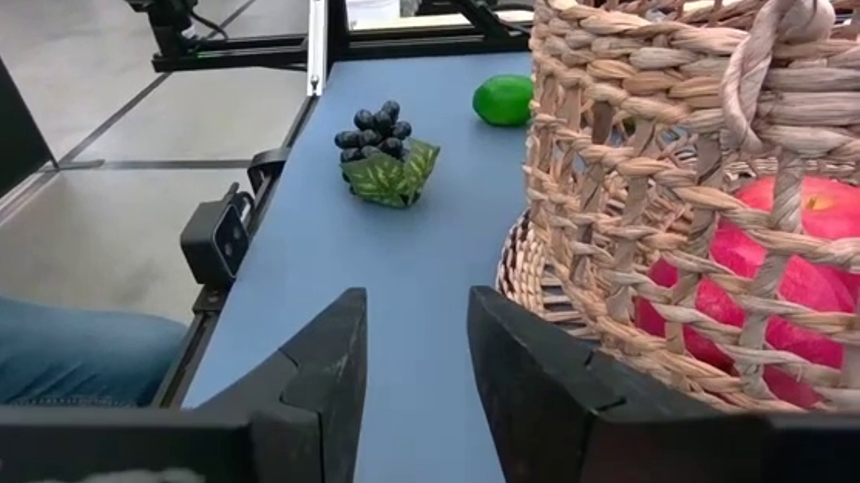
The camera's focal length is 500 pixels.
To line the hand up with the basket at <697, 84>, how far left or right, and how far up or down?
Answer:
right 0.083 metres and up 0.042 metres
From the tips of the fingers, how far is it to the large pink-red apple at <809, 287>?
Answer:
0.120 metres
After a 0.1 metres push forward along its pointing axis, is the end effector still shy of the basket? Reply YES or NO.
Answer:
NO
